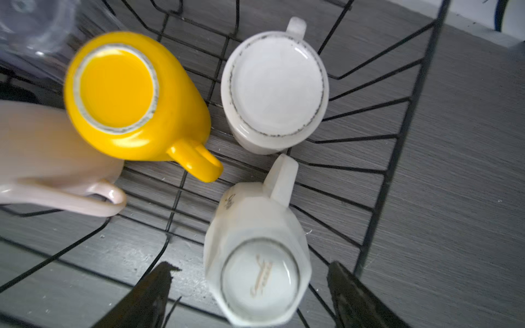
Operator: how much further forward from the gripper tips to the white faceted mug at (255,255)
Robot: 1.0 cm.
